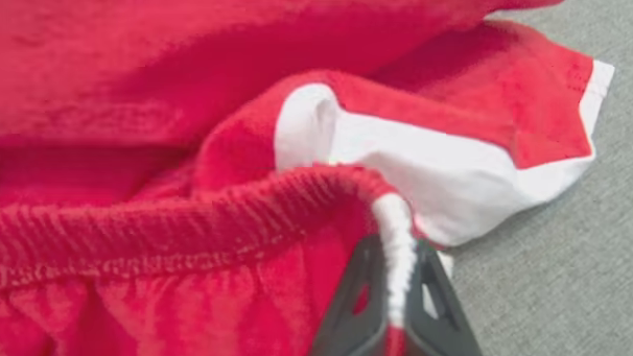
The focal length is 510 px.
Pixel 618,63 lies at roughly 21 centimeters from the camera.
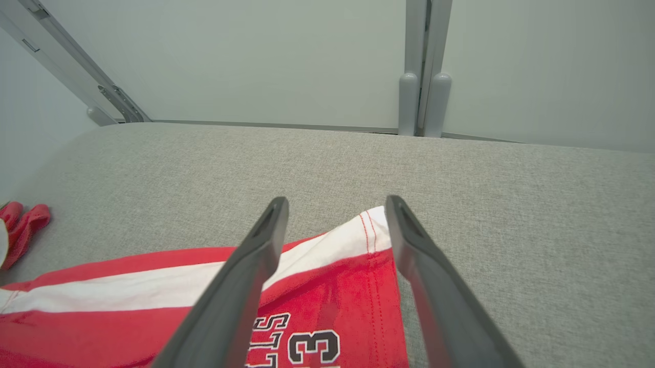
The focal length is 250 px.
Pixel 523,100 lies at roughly 51 centimeters from the camera.
